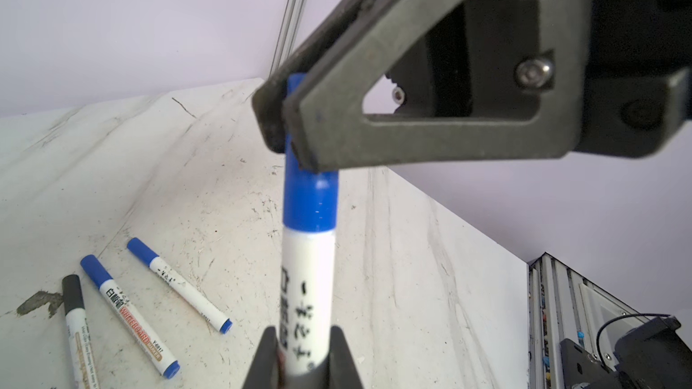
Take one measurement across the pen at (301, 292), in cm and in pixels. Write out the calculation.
Physical size ≈ 1.2 cm
Edges: (280, 291), (332, 294)
Apparent size = sqrt((332 - 280)^2 + (294 - 291)^2) = 52 px
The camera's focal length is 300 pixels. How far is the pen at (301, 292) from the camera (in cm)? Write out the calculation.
Depth = focal length * physical size / apparent size = 300 * 1.2 / 52 = 6.9 cm
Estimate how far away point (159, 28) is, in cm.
51.1
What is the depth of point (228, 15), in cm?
61.1
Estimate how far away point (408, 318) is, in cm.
38.5
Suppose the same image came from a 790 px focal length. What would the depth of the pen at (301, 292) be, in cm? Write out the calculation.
Depth = focal length * physical size / apparent size = 790 * 1.2 / 52 = 18.2 cm
